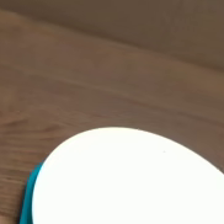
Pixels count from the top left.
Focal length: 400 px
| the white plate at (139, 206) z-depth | 0.339 m. |
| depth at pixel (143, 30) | 0.610 m. |
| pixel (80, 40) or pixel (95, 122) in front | Pixel (95, 122). |
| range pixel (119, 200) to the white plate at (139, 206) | 0.017 m. |
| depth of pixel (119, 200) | 0.337 m. |
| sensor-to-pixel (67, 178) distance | 0.313 m. |
